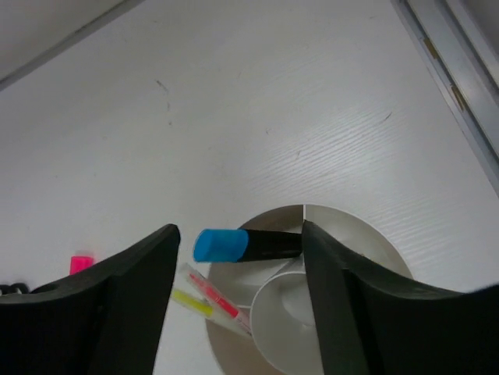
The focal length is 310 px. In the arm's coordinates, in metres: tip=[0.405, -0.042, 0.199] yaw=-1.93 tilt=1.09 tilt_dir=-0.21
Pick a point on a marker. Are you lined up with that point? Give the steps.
Marker: pixel (219, 301)
Going straight down, the gripper lands at: (273, 235)
Gap right in the image ≈ -0.038 m
Gap up in the image ≈ -0.045 m
Image right, in the arm's axes = (cos(yaw), sin(yaw)) = (cos(-1.93), sin(-1.93)) = (-0.352, -0.936)
Image up, in the arm's axes = (-sin(yaw), cos(yaw)) = (0.936, -0.352)
Move = gap right × image right + gap up × image up = -0.038 × (-0.352, -0.936) + (-0.045) × (0.936, -0.352) = (-0.029, 0.051) m
Goal = tip + move = (0.405, -0.042) + (-0.029, 0.051) = (0.376, 0.009) m
Length of the move = √((-0.029)² + 0.051²) = 0.059 m
Lined up (within 0.02 m)? 0.059 ≥ 0.02, so no
